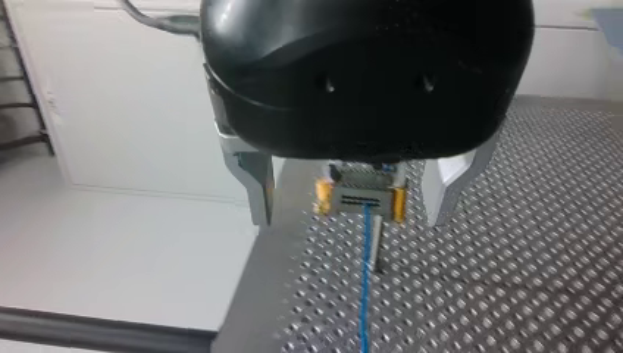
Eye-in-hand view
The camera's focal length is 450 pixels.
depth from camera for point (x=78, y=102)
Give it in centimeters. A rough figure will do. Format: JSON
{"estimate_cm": 156}
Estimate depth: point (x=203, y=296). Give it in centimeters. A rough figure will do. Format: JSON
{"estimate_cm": 137}
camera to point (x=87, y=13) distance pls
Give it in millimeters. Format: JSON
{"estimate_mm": 1379}
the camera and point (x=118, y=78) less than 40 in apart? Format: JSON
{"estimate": false}
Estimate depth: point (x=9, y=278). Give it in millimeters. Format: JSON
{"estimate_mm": 1407}
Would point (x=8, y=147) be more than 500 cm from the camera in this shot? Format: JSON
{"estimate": false}
